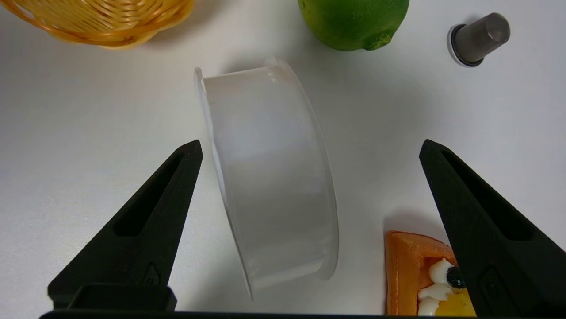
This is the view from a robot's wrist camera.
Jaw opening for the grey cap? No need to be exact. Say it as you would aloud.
Twenty-eight millimetres

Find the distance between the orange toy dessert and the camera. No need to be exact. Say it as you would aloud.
One hundred eighty-four millimetres

